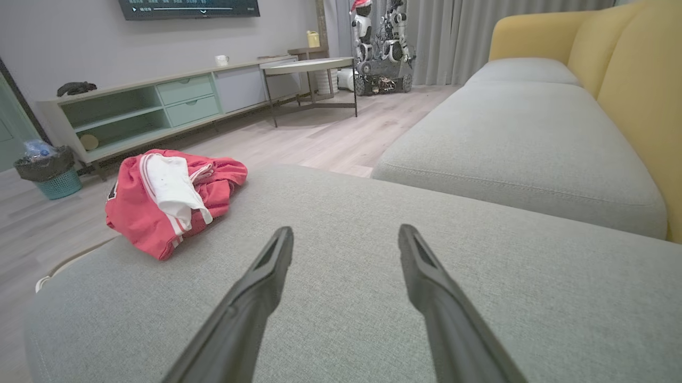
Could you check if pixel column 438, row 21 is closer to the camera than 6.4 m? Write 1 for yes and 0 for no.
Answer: 1
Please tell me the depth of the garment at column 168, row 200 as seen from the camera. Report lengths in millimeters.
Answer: Estimated at 321 mm.
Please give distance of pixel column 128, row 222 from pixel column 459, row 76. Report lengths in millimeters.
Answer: 3837 mm or so.
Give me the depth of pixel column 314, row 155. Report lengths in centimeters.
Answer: 164.6 cm from the camera.
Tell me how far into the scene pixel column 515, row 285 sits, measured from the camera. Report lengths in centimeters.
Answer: It's 23.9 cm away.
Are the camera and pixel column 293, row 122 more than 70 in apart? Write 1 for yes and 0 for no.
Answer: 1
